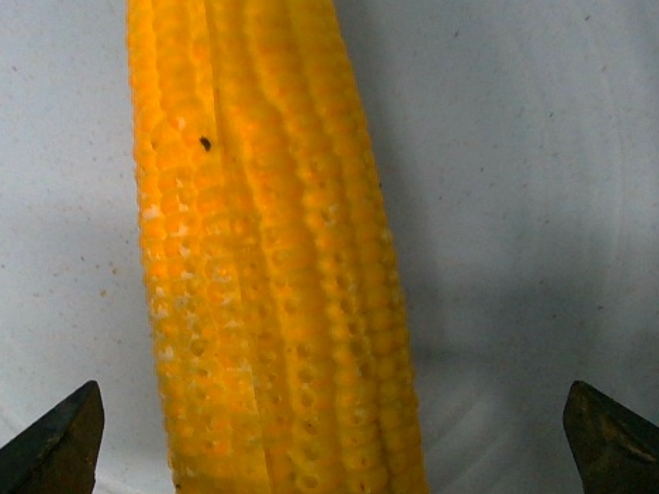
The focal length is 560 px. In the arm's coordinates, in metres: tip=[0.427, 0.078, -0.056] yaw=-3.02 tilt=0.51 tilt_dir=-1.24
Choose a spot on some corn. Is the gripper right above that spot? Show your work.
Corn: pixel (276, 299)
Where the gripper would land: (319, 395)
Gap right in the image ≈ -0.007 m
Gap up in the image ≈ 0.018 m
Image right, in the arm's axes = (cos(yaw), sin(yaw)) = (cos(-3.02), sin(-3.02)) = (-0.993, -0.121)
Image up, in the arm's axes = (-sin(yaw), cos(yaw)) = (0.121, -0.993)
Move = gap right × image right + gap up × image up = -0.007 × (-0.993, -0.121) + 0.018 × (0.121, -0.993) = (0.009, -0.017) m
Goal = tip + move = (0.427, 0.078) + (0.009, -0.017) = (0.436, 0.061) m
Distance to move = √(0.009² + (-0.017)²) = 0.019 m
Lined up (within 0.02 m)? 0.019 < 0.02, so yes
